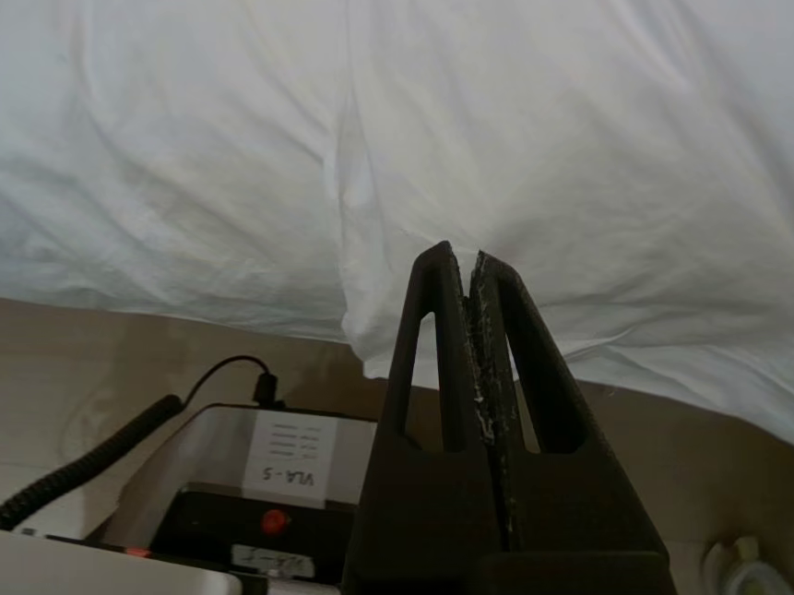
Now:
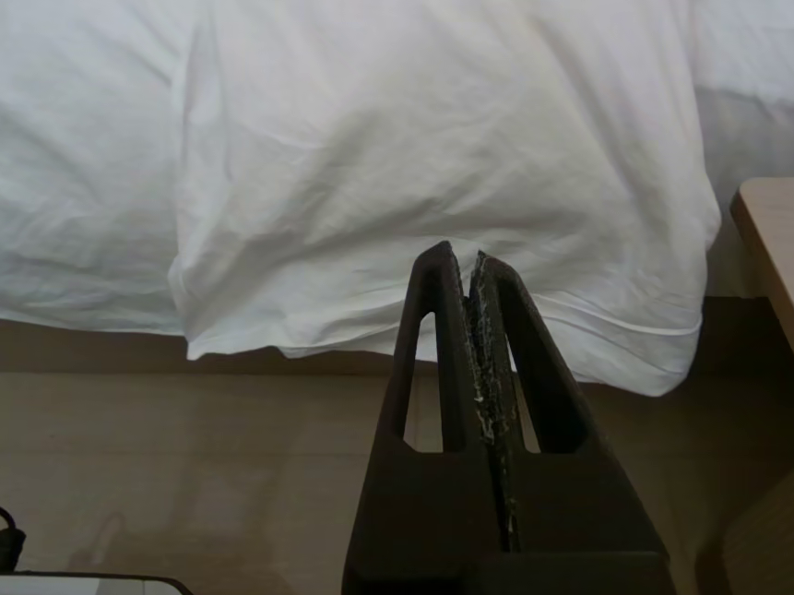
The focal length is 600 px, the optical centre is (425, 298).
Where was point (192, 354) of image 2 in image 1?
[368, 373]
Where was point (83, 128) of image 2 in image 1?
[250, 204]
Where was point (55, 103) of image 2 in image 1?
[222, 181]
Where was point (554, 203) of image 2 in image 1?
[734, 296]
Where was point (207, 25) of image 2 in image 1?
[352, 103]
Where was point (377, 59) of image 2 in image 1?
[535, 165]
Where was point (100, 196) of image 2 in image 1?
[273, 259]
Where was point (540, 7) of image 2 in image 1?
[740, 94]
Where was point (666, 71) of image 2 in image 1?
out of view
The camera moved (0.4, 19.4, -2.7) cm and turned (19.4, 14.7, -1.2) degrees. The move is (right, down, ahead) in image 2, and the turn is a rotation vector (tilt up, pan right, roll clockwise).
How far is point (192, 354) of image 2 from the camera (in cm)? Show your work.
In image 1: (368, 373)
Lens distortion: small
Corrected for the turn = (368, 373) rotated by (-19.4, -14.7, 1.2) degrees = (183, 608)
Disparity in y = 608 − 354 = 254 px
Pixels from centre = 608 − 298 = 310 px
Depth = (focal length × move down − pixels from centre × move ahead) ÷ disparity = (600 × 19.4 − 310 × (-2.7)) ÷ 254 = (11640 − (-837)) ÷ 254 = 12477 ÷ 254 = 49.1 cm
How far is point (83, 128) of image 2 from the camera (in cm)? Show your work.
In image 1: (250, 204)
Lens distortion: small
Corrected for the turn = (250, 204) rotated by (-19.4, -14.7, 1.2) degrees = (63, 405)
Disparity in y = 405 − 128 = 277 px
Pixels from centre = 405 − 298 = 107 px
Depth = (focal length × move down − pixels from centre × move ahead) ÷ disparity = (600 × 19.4 − 107 × (-2.7)) ÷ 277 = (11640 − (-288.9)) ÷ 277 = 11928.9 ÷ 277 = 43.1 cm
